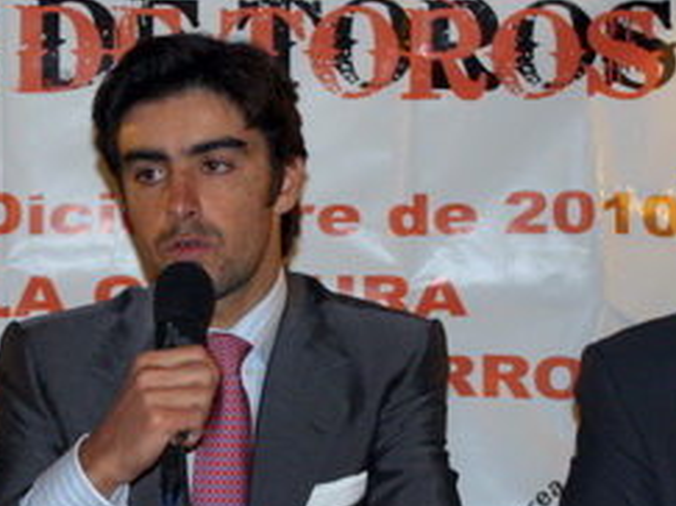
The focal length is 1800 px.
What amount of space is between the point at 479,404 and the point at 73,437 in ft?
3.44

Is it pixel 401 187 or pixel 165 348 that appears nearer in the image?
pixel 165 348

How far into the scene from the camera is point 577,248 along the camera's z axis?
10.9 feet

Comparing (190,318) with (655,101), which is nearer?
(190,318)

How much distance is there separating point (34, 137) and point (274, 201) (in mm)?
803

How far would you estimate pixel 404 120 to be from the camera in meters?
3.31

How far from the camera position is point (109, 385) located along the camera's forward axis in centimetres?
245

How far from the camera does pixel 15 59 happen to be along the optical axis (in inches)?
128

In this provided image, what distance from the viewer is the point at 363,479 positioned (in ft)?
7.97

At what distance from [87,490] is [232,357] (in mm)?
461

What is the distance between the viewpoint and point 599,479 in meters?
2.50

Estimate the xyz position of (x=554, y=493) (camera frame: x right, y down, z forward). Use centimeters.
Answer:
(39, 44, 328)

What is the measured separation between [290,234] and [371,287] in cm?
41

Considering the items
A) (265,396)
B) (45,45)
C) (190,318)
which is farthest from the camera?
(45,45)

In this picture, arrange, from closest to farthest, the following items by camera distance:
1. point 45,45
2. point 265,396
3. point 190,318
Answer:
1. point 190,318
2. point 265,396
3. point 45,45

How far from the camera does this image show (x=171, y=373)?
6.23 ft

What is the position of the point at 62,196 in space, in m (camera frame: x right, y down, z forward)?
(-0.50, -0.10, 3.25)

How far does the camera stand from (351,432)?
7.99 feet

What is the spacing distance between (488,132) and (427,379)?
90 cm

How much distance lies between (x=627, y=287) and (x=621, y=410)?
31.5 inches

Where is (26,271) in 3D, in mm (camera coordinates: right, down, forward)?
(-564, 32, 3235)

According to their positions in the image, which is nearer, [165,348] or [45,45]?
[165,348]

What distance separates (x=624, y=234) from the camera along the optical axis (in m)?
3.33
